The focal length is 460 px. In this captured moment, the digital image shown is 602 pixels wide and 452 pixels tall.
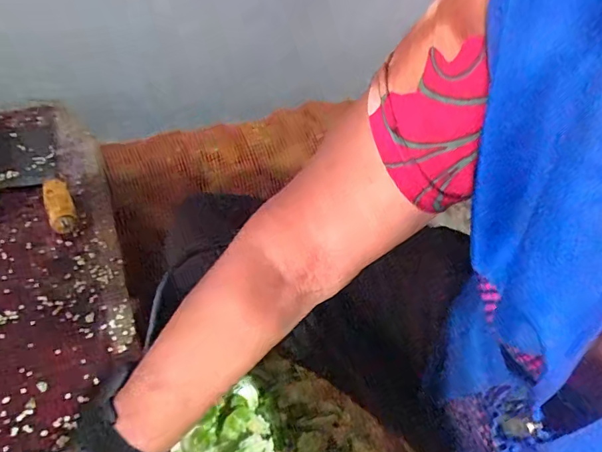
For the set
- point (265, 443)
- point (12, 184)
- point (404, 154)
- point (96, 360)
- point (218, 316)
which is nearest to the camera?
point (404, 154)

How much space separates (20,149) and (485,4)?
2.030 ft

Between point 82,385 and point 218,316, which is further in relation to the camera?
point 82,385

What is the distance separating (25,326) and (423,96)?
1.476 ft

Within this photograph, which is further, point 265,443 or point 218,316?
point 265,443

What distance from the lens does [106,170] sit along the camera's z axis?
0.671 m

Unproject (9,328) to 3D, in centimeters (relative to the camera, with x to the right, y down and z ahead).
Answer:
(-29.7, 10.4, 46.7)

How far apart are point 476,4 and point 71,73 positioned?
0.664 m

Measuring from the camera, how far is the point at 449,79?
0.228 meters

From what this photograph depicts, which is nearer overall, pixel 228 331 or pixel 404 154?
pixel 404 154

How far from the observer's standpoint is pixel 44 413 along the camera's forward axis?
1.344 ft

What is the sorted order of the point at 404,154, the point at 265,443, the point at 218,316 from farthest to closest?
the point at 265,443 → the point at 218,316 → the point at 404,154

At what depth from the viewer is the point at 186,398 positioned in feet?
0.965

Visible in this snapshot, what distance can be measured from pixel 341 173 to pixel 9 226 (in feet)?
1.545

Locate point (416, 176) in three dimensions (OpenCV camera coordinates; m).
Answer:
(0.064, -0.027, 0.253)

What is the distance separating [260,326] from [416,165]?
0.144 metres

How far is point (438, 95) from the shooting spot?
23.3 centimetres

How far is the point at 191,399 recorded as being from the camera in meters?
0.295

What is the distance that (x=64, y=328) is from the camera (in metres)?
0.471

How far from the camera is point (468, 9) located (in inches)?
8.59

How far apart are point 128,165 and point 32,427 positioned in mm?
392

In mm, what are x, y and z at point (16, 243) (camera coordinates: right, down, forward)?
(-334, 21, 538)

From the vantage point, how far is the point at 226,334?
29.5cm
